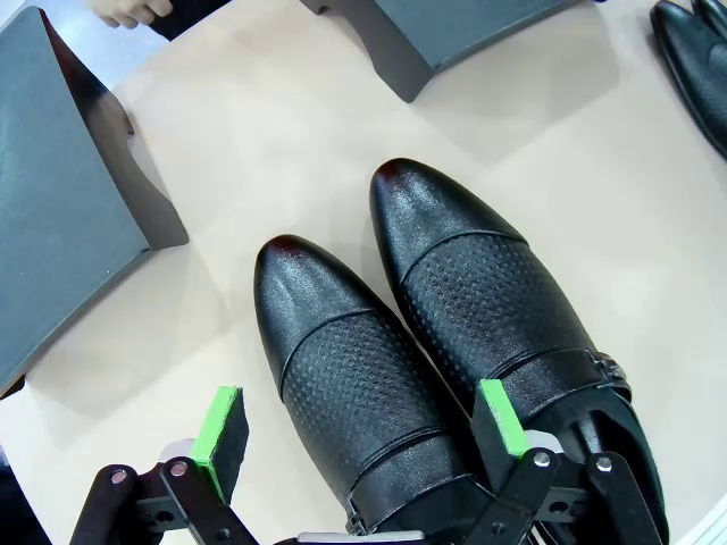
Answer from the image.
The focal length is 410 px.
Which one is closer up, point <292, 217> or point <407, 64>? point <407, 64>
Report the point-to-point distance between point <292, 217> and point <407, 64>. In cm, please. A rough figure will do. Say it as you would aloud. twelve centimetres
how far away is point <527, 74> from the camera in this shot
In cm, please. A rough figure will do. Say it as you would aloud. twenty-six centimetres
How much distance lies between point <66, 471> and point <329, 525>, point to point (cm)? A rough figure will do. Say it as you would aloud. twenty-three centimetres
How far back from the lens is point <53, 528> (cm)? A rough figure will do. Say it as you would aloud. twenty-six centimetres
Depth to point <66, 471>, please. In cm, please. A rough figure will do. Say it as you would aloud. twenty-six centimetres
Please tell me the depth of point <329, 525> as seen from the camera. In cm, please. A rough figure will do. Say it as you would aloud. twenty-four centimetres
